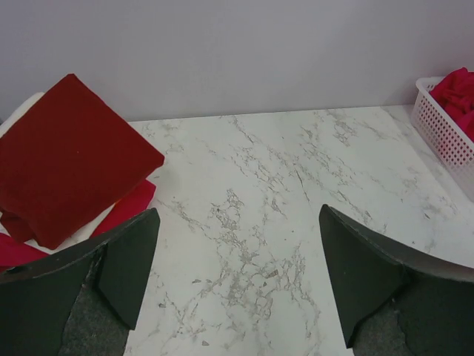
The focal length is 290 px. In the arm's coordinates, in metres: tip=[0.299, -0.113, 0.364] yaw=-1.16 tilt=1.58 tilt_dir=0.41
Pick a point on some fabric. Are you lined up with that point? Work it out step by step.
Fabric: at (72, 157)
Spot straight below the gripper: (216, 346)
Error right in the image ~ -0.220 m
Error up in the image ~ 0.204 m
Image right, in the arm's axes = (cos(yaw), sin(yaw)) = (cos(-1.16), sin(-1.16)) = (0.399, -0.917)
Image up, in the arm's axes = (-sin(yaw), cos(yaw)) = (0.917, 0.399)
Move = error right * image right + error up * image up = -0.220 * (0.399, -0.917) + 0.204 * (0.917, 0.399) = (0.099, 0.283) m
New position = tip + move = (0.299, -0.113) + (0.099, 0.283) = (0.398, 0.170) m
Length of the move = sqrt(0.099**2 + 0.283**2) = 0.300 m
Lined up (within 0.02 m)? 0.300 >= 0.02, so no
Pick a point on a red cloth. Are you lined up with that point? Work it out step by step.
Red cloth: at (135, 203)
Spot straight below the gripper: (216, 346)
Error right in the image ~ -0.154 m
Error up in the image ~ 0.210 m
Image right, in the arm's axes = (cos(yaw), sin(yaw)) = (cos(-1.16), sin(-1.16)) = (0.399, -0.917)
Image up, in the arm's axes = (-sin(yaw), cos(yaw)) = (0.917, 0.399)
Move = error right * image right + error up * image up = -0.154 * (0.399, -0.917) + 0.210 * (0.917, 0.399) = (0.131, 0.225) m
New position = tip + move = (0.299, -0.113) + (0.131, 0.225) = (0.430, 0.112) m
Length of the move = sqrt(0.131**2 + 0.225**2) = 0.260 m
Lined up (within 0.02 m)? 0.260 >= 0.02, so no
